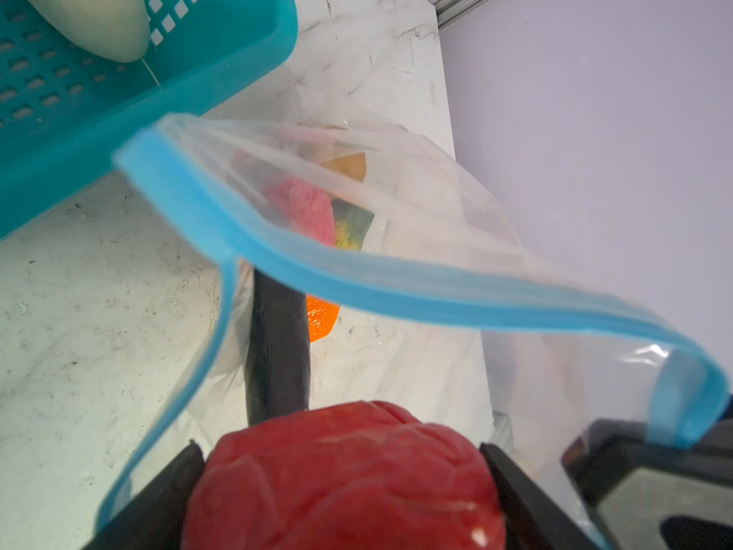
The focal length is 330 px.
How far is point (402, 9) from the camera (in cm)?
47.0
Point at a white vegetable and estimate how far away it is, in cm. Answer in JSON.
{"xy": [96, 13], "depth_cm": 17.0}
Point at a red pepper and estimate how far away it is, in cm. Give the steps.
Location: (347, 488)
Edge pixels: (194, 489), (495, 489)
Size in pixels = 495 - 194 = 301 px
Actual size ≈ 7.0 cm
Depth = focal length * actual size / size in pixels = 330 * 7.0 / 301 = 7.7 cm
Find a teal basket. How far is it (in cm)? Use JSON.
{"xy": [7, 114], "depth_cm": 17.2}
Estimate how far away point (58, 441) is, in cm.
18.0
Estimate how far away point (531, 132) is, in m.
0.55
